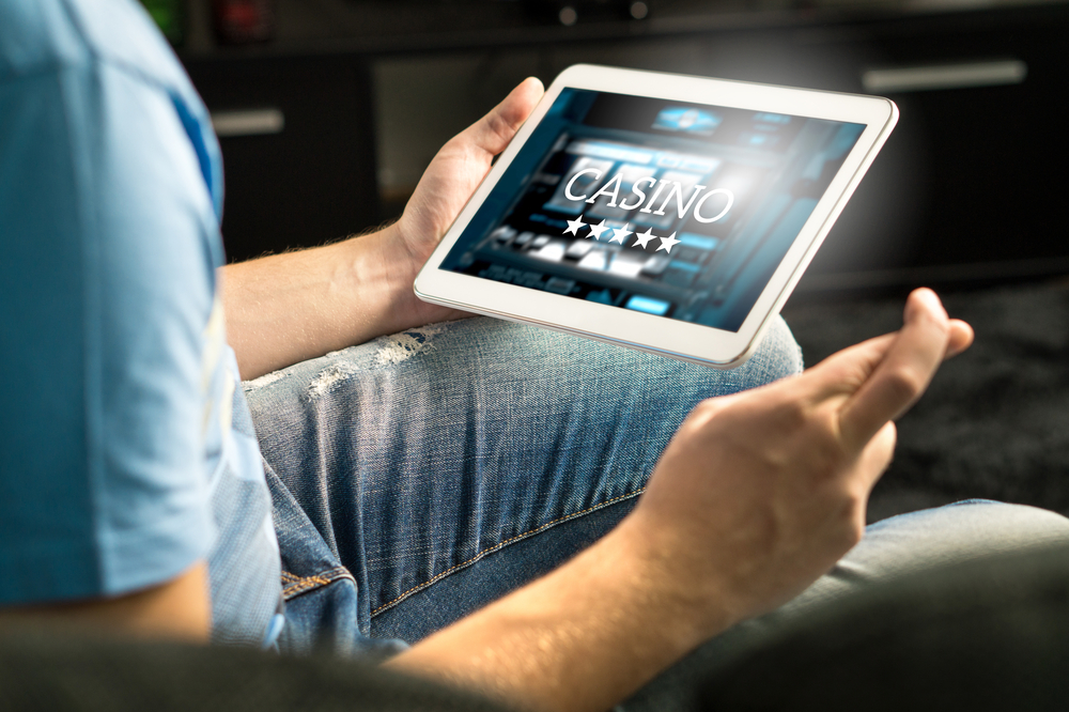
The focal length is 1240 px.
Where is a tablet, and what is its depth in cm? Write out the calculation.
Pixel: (659, 211)
Edges: (419, 275), (894, 125)
Apparent size = √((894 - 419)² + (275 - 125)²) = 498 px
Physical size ≈ 25.0 cm
Depth = focal length × physical size / apparent size = 1240 × 25.0 / 498 = 62.2 cm
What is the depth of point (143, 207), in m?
0.403
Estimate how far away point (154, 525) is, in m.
0.409
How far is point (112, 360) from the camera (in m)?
0.400
